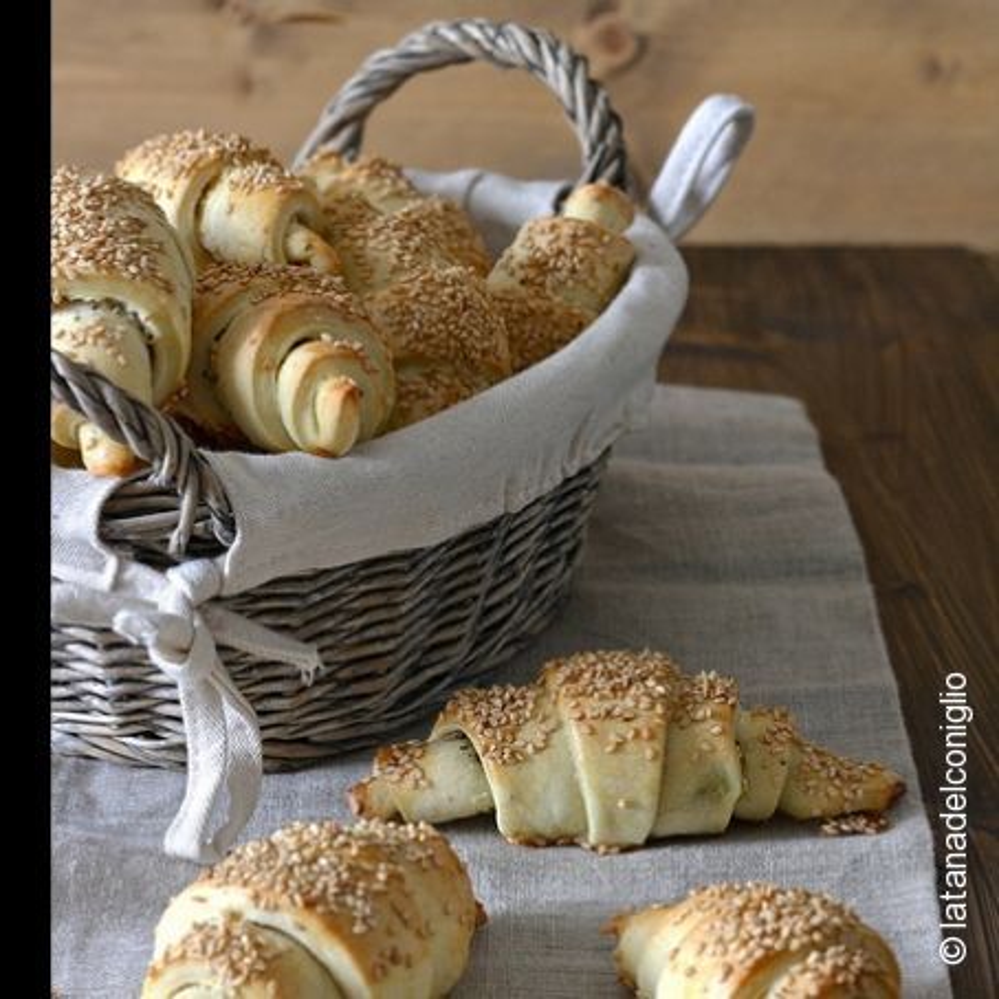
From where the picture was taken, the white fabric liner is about 793mm away.
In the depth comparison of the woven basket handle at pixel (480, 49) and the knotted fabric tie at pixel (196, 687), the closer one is the knotted fabric tie.
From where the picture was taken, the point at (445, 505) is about 791mm away.
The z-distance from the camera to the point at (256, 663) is 794mm.
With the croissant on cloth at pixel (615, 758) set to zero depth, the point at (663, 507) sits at 204mm.
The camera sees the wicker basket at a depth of 797mm.
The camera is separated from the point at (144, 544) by 757mm.
